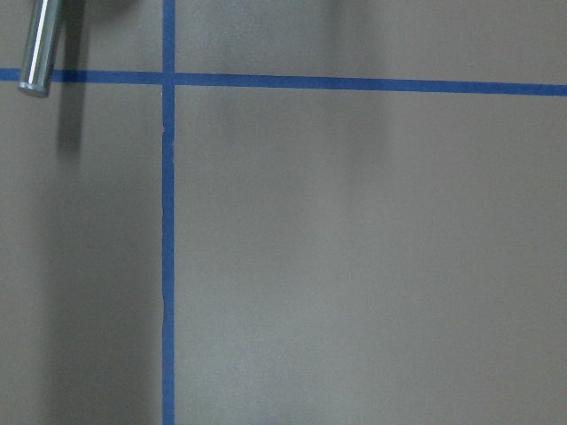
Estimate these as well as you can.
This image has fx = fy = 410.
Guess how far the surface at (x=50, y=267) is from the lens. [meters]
That's 0.332 m.
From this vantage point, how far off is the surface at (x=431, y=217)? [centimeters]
The depth is 36.0 cm.
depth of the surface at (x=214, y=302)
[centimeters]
About 34.5 cm.
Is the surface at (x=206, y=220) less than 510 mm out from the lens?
yes
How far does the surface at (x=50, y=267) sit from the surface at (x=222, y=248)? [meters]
My estimate is 0.140 m.
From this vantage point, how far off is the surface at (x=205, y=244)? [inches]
It's about 13.5 in away.
